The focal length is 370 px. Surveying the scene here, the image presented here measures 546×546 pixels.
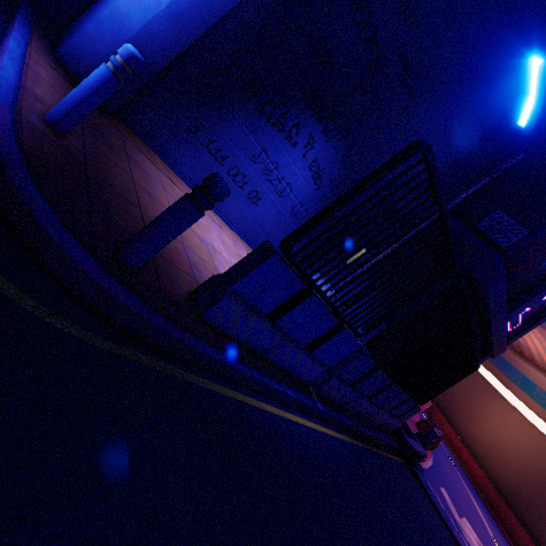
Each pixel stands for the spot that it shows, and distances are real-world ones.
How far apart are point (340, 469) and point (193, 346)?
314 centimetres

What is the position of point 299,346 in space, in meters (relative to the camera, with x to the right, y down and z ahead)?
(0.36, 0.98, 4.79)

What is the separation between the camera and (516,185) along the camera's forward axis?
8357 mm

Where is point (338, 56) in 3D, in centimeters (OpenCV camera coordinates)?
(121, -387, 676)

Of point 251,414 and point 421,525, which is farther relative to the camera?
point 421,525

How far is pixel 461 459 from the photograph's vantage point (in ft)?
110

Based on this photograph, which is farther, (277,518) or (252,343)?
(252,343)

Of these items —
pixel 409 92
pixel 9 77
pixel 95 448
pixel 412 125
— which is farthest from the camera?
pixel 412 125

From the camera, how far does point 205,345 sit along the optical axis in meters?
3.44

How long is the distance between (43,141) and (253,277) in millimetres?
2166

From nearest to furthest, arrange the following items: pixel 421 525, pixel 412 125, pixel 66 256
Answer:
pixel 66 256 < pixel 421 525 < pixel 412 125

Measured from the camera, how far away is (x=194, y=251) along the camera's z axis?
5.04 metres

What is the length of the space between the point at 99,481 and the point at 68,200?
2156 millimetres

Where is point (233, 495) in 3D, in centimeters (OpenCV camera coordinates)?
(-28, 166, 267)

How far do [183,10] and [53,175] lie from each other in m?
3.57

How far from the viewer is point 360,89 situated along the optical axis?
7303 mm

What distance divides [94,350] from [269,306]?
77.5 inches

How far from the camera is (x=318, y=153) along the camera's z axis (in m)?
7.93

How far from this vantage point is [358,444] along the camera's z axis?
21.4 ft

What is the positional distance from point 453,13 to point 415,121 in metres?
1.98

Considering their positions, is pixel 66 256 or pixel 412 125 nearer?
pixel 66 256

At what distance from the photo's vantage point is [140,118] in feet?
20.8

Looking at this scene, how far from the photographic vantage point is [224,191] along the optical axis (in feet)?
9.83
